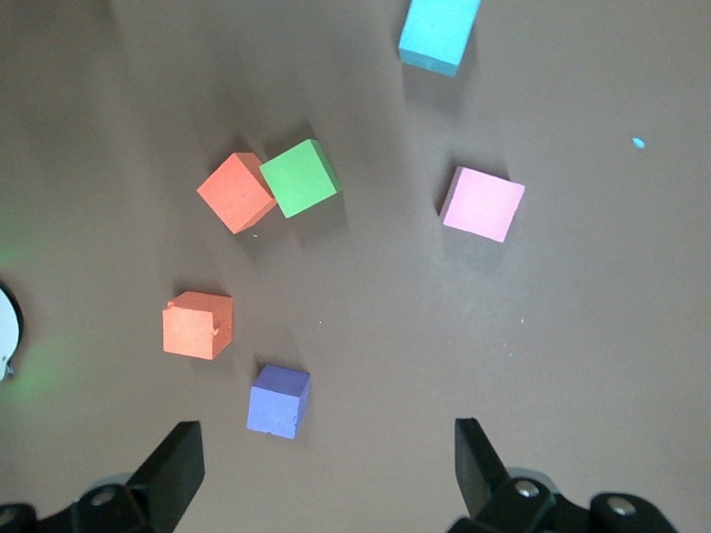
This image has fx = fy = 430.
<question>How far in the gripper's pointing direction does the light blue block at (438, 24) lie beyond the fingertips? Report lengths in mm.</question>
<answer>About 252 millimeters.</answer>
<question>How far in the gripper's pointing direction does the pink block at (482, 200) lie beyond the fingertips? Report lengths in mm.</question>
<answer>About 263 millimeters.</answer>
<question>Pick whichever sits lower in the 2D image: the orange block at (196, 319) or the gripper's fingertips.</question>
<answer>The gripper's fingertips.</answer>
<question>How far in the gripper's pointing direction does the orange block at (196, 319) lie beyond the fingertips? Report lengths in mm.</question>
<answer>About 323 millimeters.</answer>
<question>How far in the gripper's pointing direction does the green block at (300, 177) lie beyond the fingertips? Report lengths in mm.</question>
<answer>About 286 millimeters.</answer>
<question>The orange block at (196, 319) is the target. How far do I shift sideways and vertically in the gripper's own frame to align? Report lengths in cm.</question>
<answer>17.0 centimeters left, 3.6 centimeters down.</answer>
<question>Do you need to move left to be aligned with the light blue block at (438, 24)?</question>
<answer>No.</answer>
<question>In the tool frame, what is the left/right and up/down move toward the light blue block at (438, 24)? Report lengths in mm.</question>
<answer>86 millimeters right, 252 millimeters up.</answer>
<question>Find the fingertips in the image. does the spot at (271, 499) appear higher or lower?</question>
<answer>Lower.</answer>
